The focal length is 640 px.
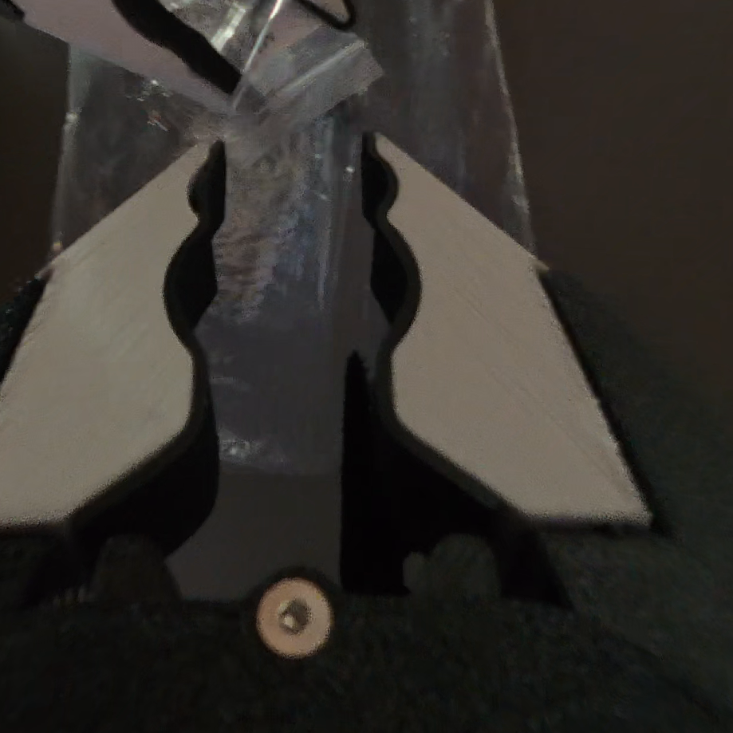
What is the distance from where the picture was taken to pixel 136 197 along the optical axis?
104mm

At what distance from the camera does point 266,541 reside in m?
0.183

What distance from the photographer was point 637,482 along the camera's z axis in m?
0.074

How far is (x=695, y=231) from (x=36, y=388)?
0.130 metres

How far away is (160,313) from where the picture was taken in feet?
0.279

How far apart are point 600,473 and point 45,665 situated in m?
0.054

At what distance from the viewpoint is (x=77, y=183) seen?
9.11 inches

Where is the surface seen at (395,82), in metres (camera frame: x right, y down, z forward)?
(0.008, -0.082, 0.172)

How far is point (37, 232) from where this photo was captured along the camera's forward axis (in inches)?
9.43

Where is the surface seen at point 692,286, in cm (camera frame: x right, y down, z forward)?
(6.6, -1.9, 14.0)

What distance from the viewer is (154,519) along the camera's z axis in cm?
7.4

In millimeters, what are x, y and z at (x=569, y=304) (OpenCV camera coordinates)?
(27, -10, 92)

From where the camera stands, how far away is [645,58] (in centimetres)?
14.4

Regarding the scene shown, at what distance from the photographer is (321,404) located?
177 mm
